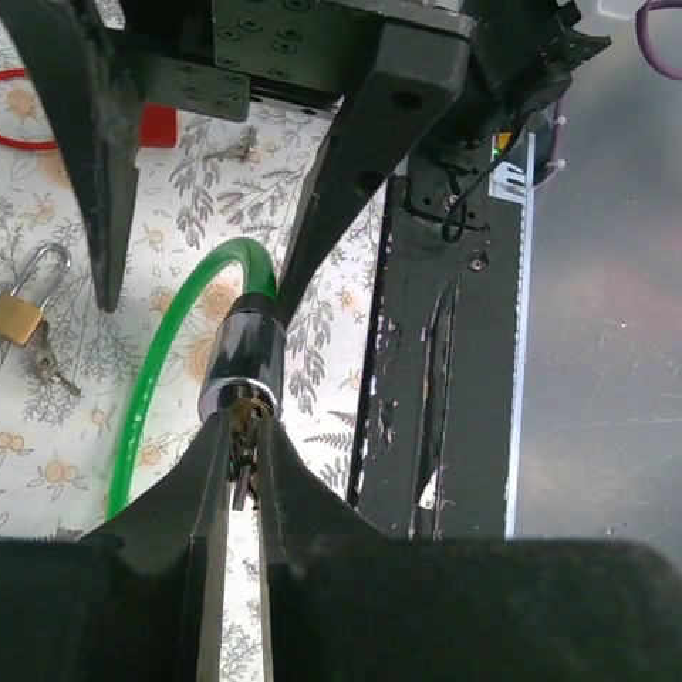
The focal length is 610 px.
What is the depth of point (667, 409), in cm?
51.4
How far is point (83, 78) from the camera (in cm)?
15.5
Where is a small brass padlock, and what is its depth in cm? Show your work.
Location: (14, 316)
Endpoints: (1, 338), (60, 245)
Span in the image = sqrt((60 - 1)^2 + (338 - 245)^2) = 110 px
Actual span ≈ 7.5 cm
Distance from the camera = focal length * actual span / span in the image = 610 * 7.5 / 110 = 41.6 cm
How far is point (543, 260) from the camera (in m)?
0.511
